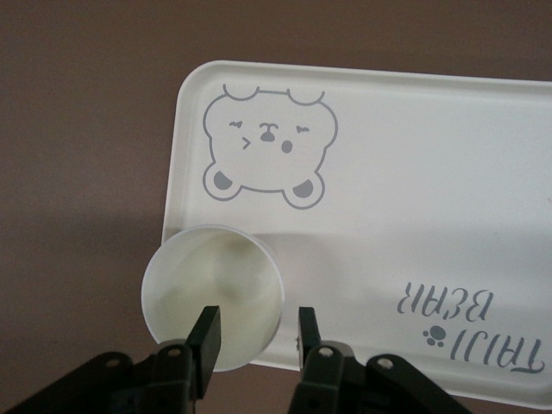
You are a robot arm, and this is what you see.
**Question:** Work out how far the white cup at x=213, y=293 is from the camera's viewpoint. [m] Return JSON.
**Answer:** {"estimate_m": 0.244}

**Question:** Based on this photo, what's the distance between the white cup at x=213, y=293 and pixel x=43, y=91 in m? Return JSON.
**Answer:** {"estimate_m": 0.223}

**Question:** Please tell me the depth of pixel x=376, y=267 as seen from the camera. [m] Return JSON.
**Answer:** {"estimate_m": 0.246}

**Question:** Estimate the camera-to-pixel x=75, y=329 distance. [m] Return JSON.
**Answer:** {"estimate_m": 0.273}

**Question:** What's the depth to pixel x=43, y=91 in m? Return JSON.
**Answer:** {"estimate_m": 0.279}

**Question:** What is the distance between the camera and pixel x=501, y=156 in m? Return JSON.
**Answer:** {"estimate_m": 0.238}

